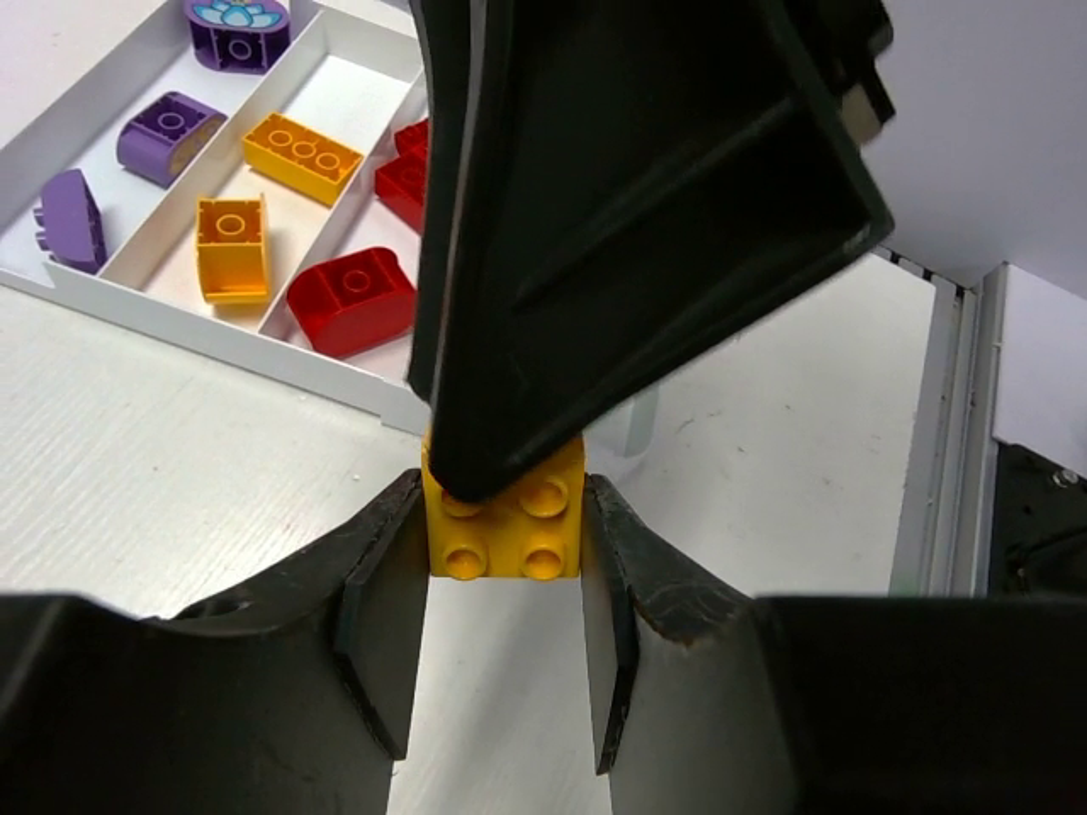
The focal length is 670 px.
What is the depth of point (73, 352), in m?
0.330
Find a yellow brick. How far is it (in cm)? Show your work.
Pixel: (315, 165)
Opposite edges: (248, 133), (346, 180)
Apparent size = √((346 − 248)² + (180 − 133)²) = 109 px
True size ≈ 6.3 cm
Distance = focal length × true size / apparent size = 670 × 6.3 / 109 = 38.7 cm
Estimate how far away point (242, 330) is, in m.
0.313
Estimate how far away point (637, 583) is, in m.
0.085
